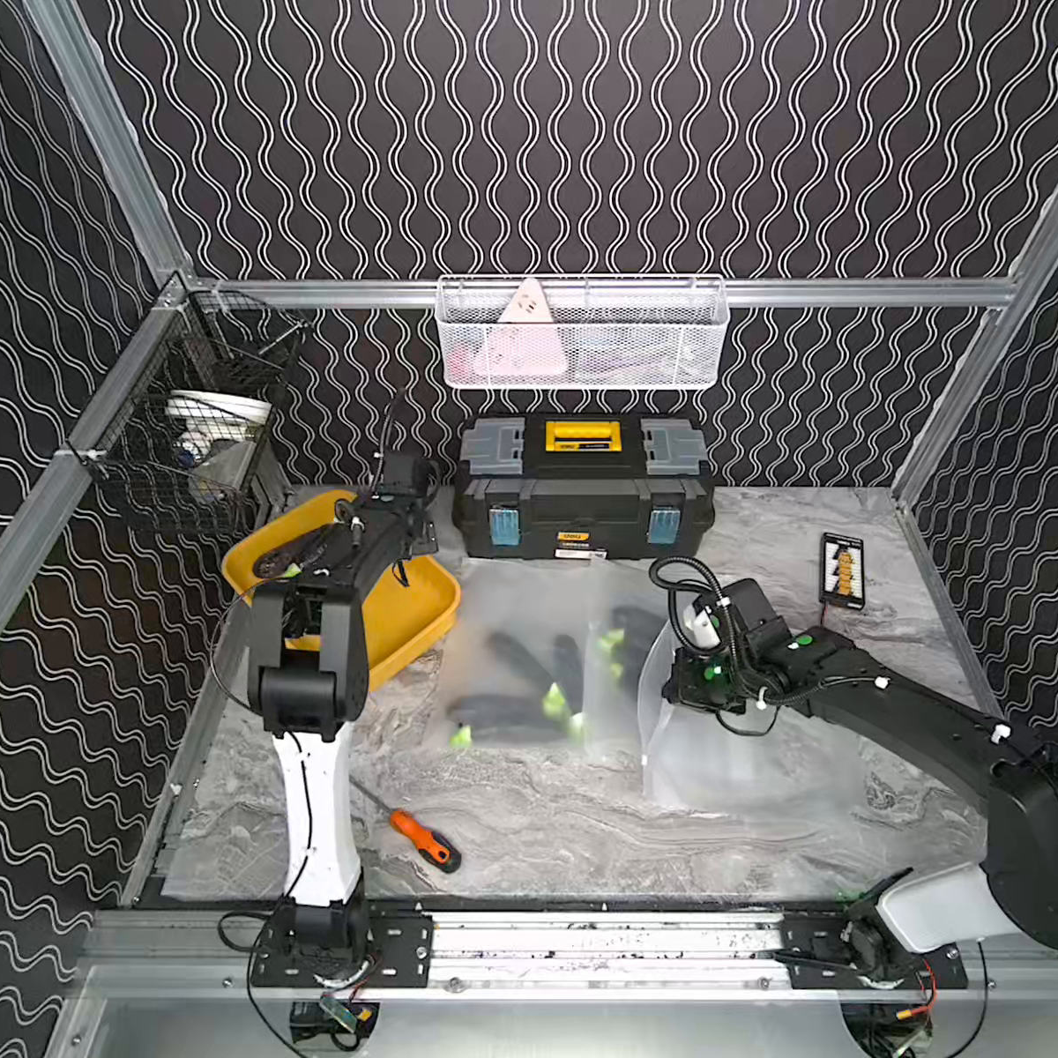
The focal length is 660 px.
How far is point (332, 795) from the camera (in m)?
0.623
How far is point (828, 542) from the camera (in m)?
1.135
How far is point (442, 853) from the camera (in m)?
0.803
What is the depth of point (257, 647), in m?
0.585
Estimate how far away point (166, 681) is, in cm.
92.3
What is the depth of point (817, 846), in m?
0.840
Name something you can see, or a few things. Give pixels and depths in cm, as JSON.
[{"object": "clear zip-top bag", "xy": [511, 676], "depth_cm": 97.5}, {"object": "black wire corner basket", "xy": [186, 422], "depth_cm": 90.7}, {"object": "black phone with orange screen", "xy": [840, 556], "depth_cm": 110.9}, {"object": "orange handled screwdriver", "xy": [439, 851], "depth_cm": 80.4}, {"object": "aluminium base rail", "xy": [143, 955], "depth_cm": 76.8}, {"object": "black yellow toolbox", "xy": [561, 489], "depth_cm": 99.9}]
